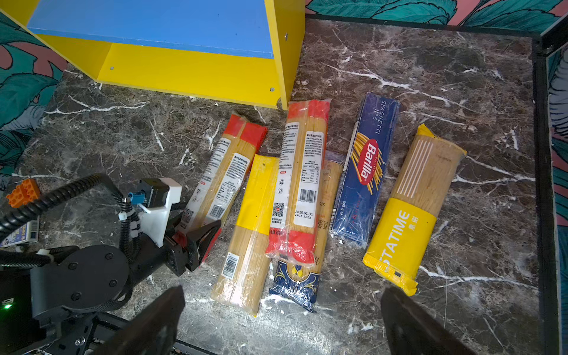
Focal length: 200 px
The scene depth at the yellow Statime bag near (403, 233) is 34 cm.
The physical length of the yellow Statime bag near (403, 233) comes to roughly 26 cm.
To grasp the Barilla box near (371, 138), the gripper must open about 7 cm.
The length of the Barilla box near (371, 138) is about 26 cm.
In camera coordinates, the Barilla box near (371, 138) has a depth of 36 cm.
